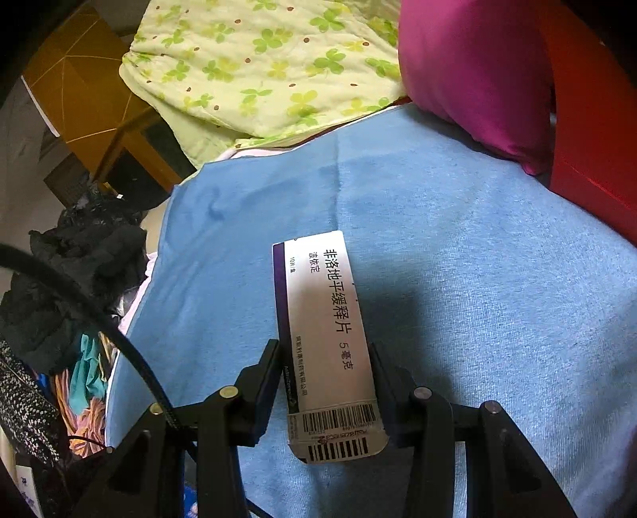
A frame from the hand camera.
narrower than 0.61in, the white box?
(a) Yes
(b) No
b
